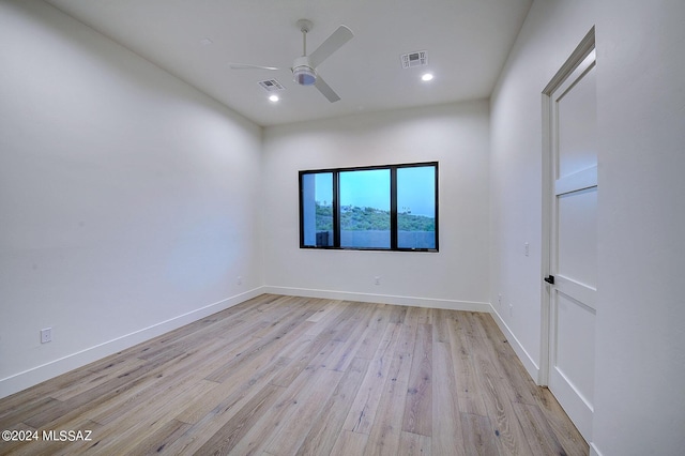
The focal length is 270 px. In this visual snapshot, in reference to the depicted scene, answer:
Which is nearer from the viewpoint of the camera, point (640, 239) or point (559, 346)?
point (640, 239)

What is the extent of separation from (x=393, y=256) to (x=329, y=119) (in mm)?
2530

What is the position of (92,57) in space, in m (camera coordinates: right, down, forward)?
(-2.32, -1.58, 2.53)

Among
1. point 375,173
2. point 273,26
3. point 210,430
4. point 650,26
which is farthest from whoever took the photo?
point 375,173

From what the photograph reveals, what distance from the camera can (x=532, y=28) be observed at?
87.5 inches

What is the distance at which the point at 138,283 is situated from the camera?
9.57 ft

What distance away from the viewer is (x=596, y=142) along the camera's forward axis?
1438mm

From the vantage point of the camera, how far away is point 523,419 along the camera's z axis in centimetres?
175

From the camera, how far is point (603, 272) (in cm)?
132

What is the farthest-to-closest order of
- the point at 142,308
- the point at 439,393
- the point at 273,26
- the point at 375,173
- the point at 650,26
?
the point at 375,173
the point at 142,308
the point at 273,26
the point at 439,393
the point at 650,26

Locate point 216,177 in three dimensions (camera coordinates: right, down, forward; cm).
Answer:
(-183, -74, 398)

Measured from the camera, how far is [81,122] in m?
2.47

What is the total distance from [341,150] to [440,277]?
2.57 meters

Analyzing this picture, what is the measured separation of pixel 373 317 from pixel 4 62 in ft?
13.7

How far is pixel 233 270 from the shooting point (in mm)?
4320

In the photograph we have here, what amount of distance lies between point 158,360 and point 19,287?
1191mm

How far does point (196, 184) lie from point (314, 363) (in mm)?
2735

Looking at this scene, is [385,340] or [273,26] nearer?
[273,26]

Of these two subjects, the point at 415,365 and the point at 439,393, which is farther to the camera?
the point at 415,365

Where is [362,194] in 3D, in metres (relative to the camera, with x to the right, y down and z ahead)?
(0.33, -0.57, 4.57)

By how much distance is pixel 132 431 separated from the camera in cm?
167

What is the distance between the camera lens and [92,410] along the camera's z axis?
6.14 ft

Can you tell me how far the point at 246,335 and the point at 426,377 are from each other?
6.55ft
